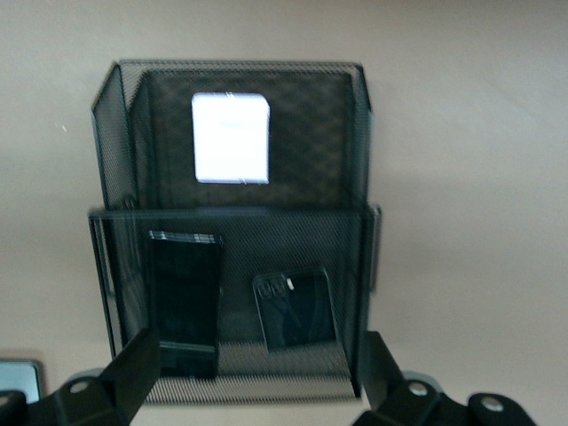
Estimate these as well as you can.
### Of the two, the surface at (67, 277) and the surface at (133, 176), which one is farther back? Use a full sentence.
Seen from the camera, of the surface at (67, 277) and the surface at (133, 176) the further one is the surface at (67, 277).

### The surface at (74, 349) closer than the surface at (69, 15)? Return a boolean.
False

### how far is it the surface at (81, 202) to the surface at (74, 349)
No need to be exact. Use a full sentence.
Measured point to point, the surface at (81, 202) and the surface at (74, 349) are 223 mm apart.

